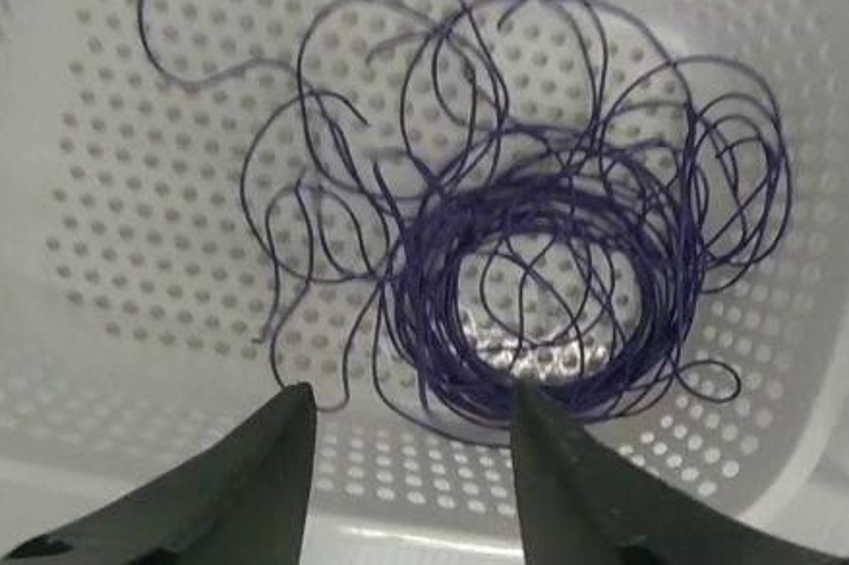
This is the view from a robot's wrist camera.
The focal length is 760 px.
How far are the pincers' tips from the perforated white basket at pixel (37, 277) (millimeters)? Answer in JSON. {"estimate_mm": 242}
